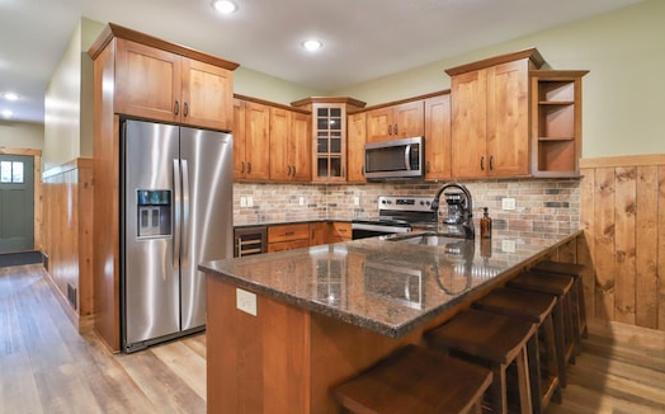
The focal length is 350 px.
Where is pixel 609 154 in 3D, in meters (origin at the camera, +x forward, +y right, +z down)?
(2.99, 2.26, -0.43)

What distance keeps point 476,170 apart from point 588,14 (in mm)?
1518

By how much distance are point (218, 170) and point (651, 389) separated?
335 cm

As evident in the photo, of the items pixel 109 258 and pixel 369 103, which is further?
pixel 369 103

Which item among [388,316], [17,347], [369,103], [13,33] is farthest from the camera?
[369,103]

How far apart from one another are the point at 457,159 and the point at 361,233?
1275 mm

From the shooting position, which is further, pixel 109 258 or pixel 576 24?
pixel 576 24

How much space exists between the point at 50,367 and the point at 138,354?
547 mm

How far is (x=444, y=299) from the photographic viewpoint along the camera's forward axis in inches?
37.6

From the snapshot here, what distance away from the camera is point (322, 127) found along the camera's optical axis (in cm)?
446

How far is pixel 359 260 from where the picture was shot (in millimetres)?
1501

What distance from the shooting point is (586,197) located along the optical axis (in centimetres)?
307

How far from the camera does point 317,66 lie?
13.7ft

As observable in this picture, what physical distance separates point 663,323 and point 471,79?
2.48 m

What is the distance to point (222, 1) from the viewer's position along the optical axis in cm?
271

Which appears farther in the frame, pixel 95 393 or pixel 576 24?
pixel 576 24

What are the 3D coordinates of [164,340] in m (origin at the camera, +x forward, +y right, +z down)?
(2.73, -1.35, 1.07)

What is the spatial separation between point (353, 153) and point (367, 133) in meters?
0.29

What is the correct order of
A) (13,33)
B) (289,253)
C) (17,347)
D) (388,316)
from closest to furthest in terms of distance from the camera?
(388,316) < (289,253) < (17,347) < (13,33)

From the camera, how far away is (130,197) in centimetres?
252

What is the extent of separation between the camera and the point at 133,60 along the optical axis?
2.56 metres

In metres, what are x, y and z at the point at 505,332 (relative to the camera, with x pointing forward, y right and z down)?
(1.47, 0.71, 0.51)

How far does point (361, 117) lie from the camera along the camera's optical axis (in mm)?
4363
